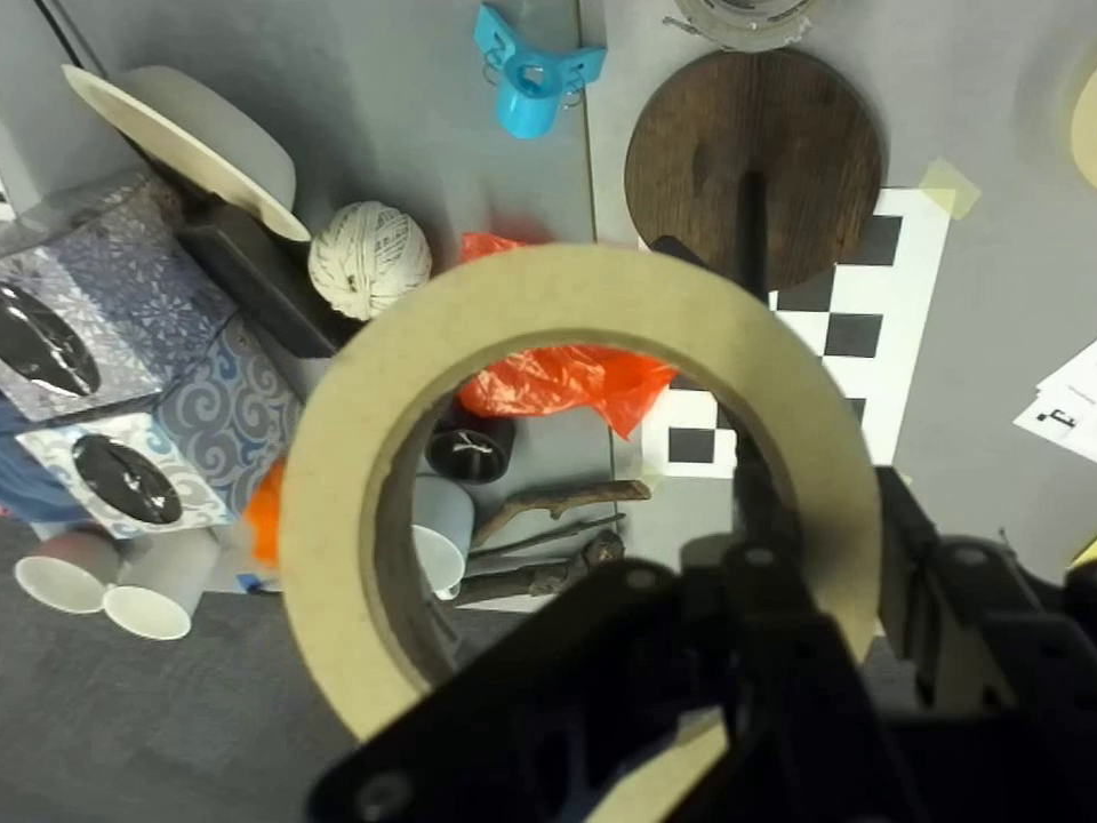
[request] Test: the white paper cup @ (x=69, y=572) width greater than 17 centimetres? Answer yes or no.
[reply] No.
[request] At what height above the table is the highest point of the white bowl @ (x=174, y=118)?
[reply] It reaches 11.5 centimetres.
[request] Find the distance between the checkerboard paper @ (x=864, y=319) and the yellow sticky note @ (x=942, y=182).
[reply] Close to 11.8 centimetres.
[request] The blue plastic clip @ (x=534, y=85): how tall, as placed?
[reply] I'd say 11.8 centimetres.
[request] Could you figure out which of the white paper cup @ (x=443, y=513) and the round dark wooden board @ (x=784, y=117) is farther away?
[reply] My answer is the white paper cup.
